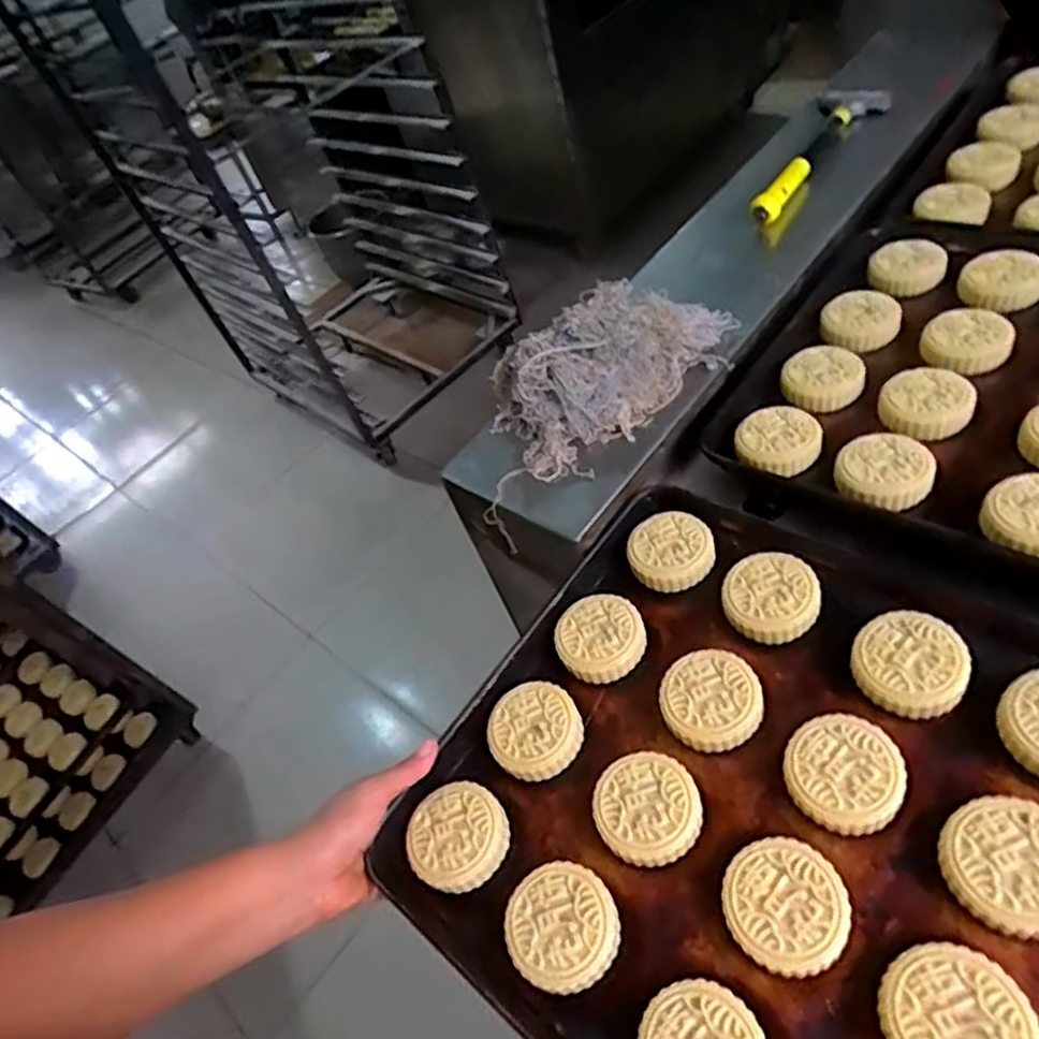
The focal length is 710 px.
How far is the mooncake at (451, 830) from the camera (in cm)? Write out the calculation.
Edge pixels: (457, 781), (457, 894)
Physical size ≈ 8.2 cm
Apparent size = 894 - 781 = 113 px
Depth = focal length · physical size / apparent size = 710 · 8.2 / 113 = 51.5 cm
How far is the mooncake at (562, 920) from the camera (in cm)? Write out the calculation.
Edge pixels: (562, 861), (562, 996)
Physical size ≈ 8.9 cm
Apparent size = 996 - 861 = 135 px
Depth = focal length · physical size / apparent size = 710 · 8.9 / 135 = 46.8 cm
